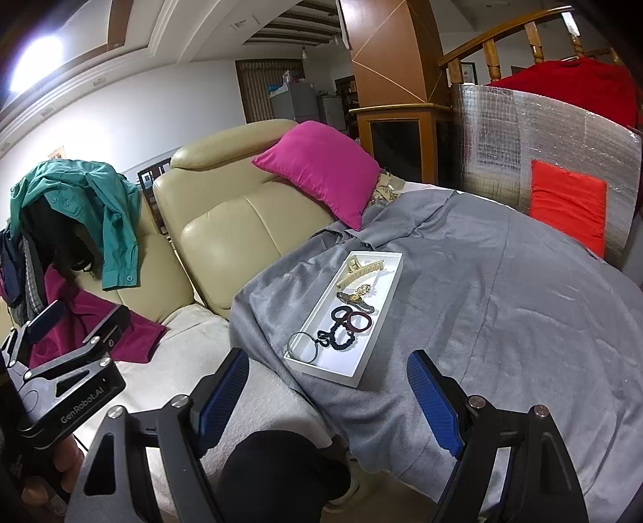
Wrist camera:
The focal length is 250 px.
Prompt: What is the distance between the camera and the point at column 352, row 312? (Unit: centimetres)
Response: Roughly 50.3cm.

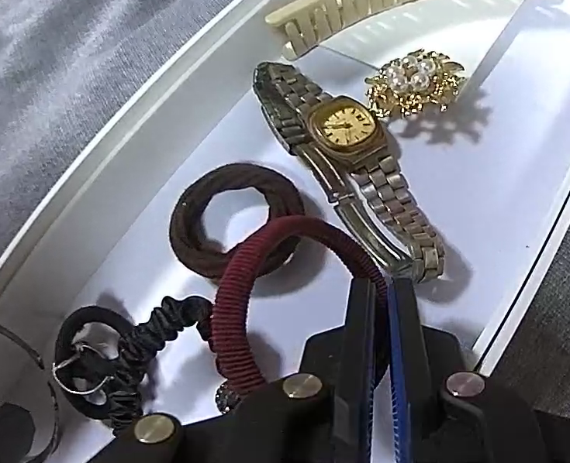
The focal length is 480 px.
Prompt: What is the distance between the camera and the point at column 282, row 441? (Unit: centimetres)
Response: Roughly 7.1cm.

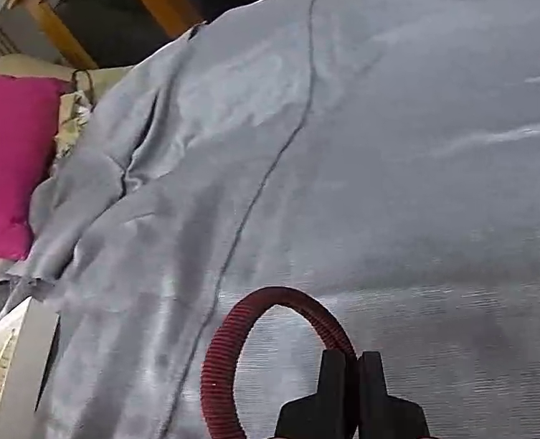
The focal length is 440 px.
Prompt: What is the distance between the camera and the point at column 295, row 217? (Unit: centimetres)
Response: Roughly 32.5cm.

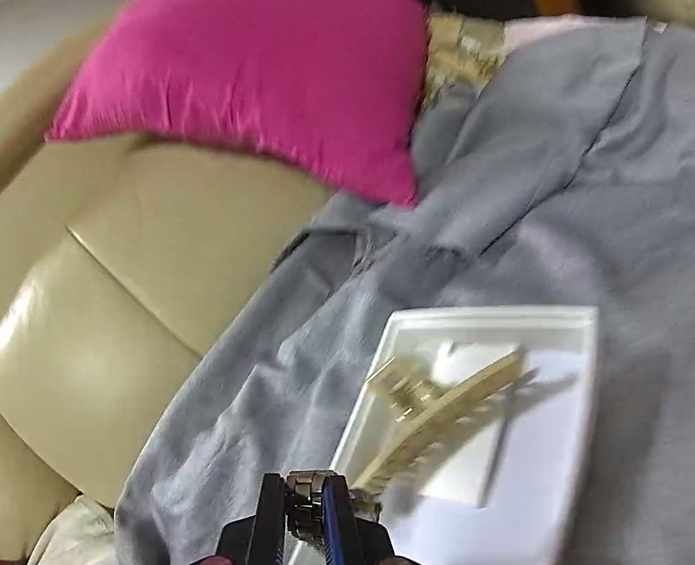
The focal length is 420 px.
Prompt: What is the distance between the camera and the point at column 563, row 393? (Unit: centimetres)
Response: Roughly 21.5cm.

